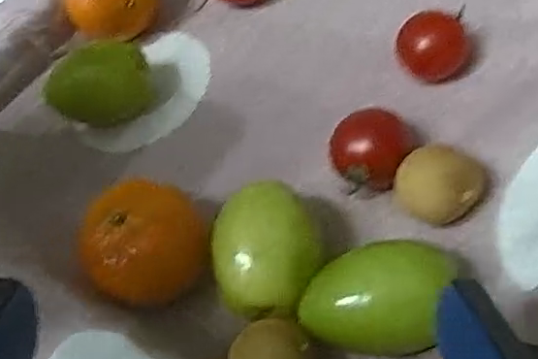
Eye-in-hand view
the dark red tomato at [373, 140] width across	2.4 cm
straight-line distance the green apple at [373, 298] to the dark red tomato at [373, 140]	5.9 cm
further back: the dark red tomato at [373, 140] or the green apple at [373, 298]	The dark red tomato
